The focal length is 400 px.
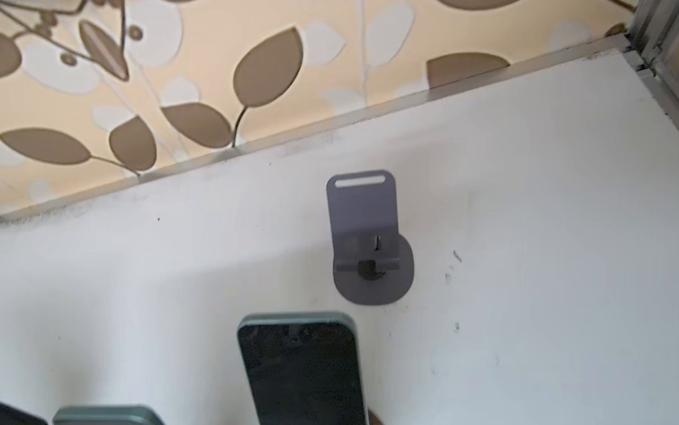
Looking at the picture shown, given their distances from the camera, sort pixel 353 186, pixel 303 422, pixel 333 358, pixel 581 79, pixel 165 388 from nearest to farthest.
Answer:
pixel 333 358, pixel 303 422, pixel 353 186, pixel 165 388, pixel 581 79

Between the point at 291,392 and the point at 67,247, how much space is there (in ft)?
1.48

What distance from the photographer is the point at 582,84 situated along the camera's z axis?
49.1 centimetres

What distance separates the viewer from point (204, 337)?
1.343 feet

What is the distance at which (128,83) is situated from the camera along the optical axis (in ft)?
1.48

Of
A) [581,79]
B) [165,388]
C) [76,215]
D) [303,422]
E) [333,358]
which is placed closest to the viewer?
[333,358]

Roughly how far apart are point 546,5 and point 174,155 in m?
0.48

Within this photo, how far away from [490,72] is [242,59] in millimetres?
301

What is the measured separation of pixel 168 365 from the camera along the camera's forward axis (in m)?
0.40

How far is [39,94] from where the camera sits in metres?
0.43

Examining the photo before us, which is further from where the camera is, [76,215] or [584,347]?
[76,215]

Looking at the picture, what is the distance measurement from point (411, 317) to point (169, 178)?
368 mm

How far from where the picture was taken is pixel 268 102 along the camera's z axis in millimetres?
513

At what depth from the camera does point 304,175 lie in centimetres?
49.5

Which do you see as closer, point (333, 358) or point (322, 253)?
point (333, 358)

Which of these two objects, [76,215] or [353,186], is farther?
[76,215]

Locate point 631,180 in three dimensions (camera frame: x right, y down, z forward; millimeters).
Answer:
(263, -25, 426)

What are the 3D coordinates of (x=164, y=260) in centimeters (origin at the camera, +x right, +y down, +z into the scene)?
(-22.2, 5.7, 46.6)

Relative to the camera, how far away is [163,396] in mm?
383

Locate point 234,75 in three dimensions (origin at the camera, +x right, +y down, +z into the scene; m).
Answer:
(-0.129, -0.154, 0.475)

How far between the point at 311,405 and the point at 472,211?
269mm

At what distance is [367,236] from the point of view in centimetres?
35.8

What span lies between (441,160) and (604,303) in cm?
19.2
